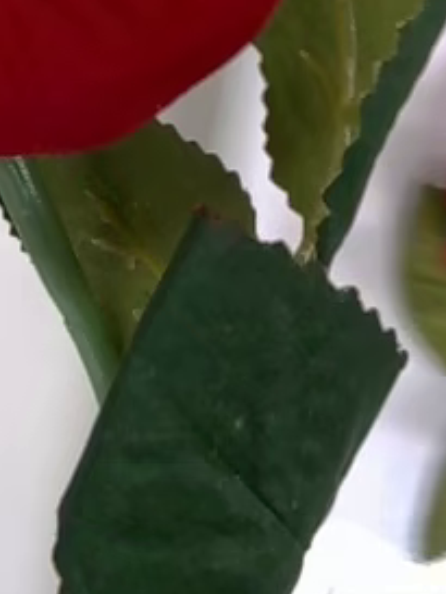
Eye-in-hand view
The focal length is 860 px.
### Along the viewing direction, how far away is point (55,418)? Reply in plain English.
About 28.9 cm.

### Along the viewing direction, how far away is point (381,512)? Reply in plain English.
About 31.3 cm.

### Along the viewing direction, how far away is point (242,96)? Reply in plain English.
About 26.1 cm.

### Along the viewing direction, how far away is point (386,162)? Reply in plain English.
About 27.2 cm.

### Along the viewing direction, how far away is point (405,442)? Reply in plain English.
About 30.6 cm.

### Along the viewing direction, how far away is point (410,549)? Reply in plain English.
About 31.8 cm.

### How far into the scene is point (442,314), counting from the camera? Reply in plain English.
Roughly 28.0 cm.

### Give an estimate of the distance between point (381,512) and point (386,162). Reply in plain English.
Looks like 12.3 cm.

